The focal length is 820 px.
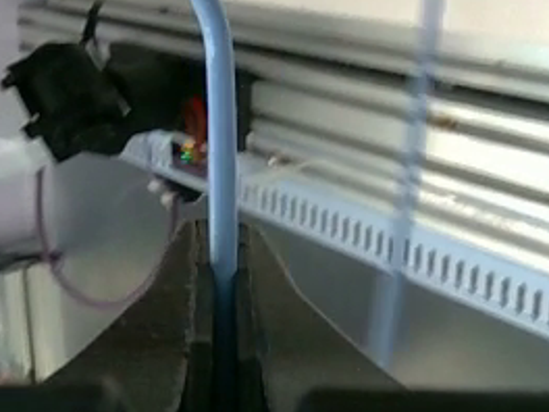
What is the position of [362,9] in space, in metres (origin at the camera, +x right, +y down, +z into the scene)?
(0.059, -0.132, 0.542)

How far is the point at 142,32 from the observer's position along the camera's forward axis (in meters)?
0.740

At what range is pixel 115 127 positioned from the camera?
2.072ft

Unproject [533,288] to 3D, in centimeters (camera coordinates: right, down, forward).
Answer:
(15.4, 4.8, 50.0)

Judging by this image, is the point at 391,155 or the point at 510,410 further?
the point at 391,155

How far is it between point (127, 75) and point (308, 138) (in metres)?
0.164

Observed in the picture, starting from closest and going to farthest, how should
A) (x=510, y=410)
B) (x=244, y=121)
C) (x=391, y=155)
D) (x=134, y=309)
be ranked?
(x=510, y=410) → (x=134, y=309) → (x=391, y=155) → (x=244, y=121)

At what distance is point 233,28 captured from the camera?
0.643 m

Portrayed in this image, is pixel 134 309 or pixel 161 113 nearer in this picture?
pixel 134 309

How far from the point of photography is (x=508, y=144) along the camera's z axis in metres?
0.487

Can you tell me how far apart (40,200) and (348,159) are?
51.5 cm

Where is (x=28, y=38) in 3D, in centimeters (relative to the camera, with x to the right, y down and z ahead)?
(-28.3, -19.2, 90.9)

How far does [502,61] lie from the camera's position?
0.475m

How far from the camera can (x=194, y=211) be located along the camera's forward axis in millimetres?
746

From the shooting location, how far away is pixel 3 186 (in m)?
0.954

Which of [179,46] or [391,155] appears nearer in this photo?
[391,155]

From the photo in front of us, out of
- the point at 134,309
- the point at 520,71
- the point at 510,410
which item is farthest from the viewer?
the point at 520,71

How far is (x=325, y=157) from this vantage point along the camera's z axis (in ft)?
1.975

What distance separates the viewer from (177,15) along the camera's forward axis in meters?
0.696

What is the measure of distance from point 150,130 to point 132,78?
0.047 metres

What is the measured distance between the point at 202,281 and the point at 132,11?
67.5cm

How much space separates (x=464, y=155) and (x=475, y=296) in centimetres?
9.3

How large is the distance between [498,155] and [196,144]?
29.6 centimetres
